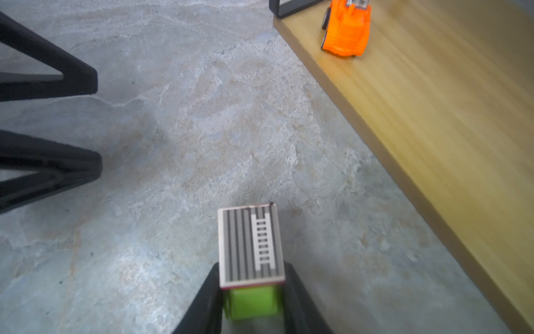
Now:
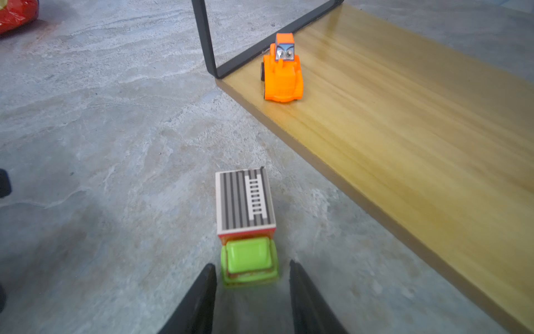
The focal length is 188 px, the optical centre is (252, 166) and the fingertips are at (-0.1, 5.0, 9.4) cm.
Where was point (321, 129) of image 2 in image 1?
[373, 92]
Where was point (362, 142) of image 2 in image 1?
[413, 114]
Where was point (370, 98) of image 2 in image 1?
[436, 72]
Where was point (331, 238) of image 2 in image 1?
[354, 195]
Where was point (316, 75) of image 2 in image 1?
[382, 34]
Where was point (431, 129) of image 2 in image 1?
[493, 118]
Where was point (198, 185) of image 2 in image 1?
[241, 119]
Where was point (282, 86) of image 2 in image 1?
[345, 37]
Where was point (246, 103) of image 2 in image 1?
[301, 50]
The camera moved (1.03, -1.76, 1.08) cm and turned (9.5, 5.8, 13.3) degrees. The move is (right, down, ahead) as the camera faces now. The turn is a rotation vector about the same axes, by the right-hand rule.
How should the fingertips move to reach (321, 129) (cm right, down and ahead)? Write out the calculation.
Match in image 1: (373, 92)
Lens distortion: small, but non-square pixels can throw off triangulation
Estimated depth ≈ 14.0 cm
Right of the camera ≈ 5.2 cm
Down from the camera ≈ -2.6 cm
From the fingertips = (right, down, depth) − fingertips = (5.2, -2.6, 14.0) − (-0.1, 5.0, 9.4) = (5.3, -7.6, 4.6) cm
Between the fingers? no
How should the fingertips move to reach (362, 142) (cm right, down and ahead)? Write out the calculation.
Match in image 1: (413, 114)
Lens distortion: small, but non-square pixels can throw off triangulation
Estimated depth ≈ 13.4 cm
Right of the camera = (x − centre x) × depth ÷ focal length = (362 − 252) × 13.4 ÷ 188 = 7.8 cm
Down from the camera = (y − centre y) × depth ÷ focal length = (142 − 166) × 13.4 ÷ 188 = -1.7 cm
From the fingertips = (right, down, depth) − fingertips = (7.8, -1.7, 13.4) − (-0.1, 5.0, 9.4) = (7.9, -6.7, 4.0) cm
Between the fingers? no
